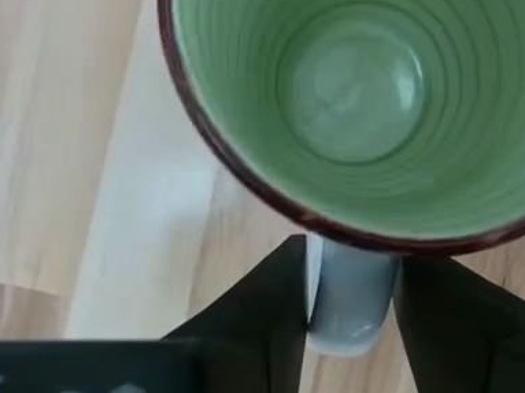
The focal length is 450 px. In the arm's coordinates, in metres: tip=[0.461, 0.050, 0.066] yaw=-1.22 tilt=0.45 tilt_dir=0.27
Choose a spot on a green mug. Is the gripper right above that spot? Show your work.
Green mug: at (421, 66)
Going straight down, the gripper lands at: (347, 253)
Error right in the picture ≈ 0.031 m
Error up in the picture ≈ 0.061 m
Picture right, in the arm's axes = (cos(yaw), sin(yaw)) = (cos(-1.22), sin(-1.22)) = (0.344, -0.939)
Picture up, in the arm's axes = (-sin(yaw), cos(yaw)) = (0.939, 0.344)
Move = error right × picture right + error up × picture up = 0.031 × (0.344, -0.939) + 0.061 × (0.939, 0.344) = (0.068, -0.008) m
New position = tip + move = (0.461, 0.050) + (0.068, -0.008) = (0.529, 0.042) m
Distance to move = √(0.068² + (-0.008)²) = 0.068 m
Lined up (within 0.02 m)? 0.068 ≥ 0.02, so no
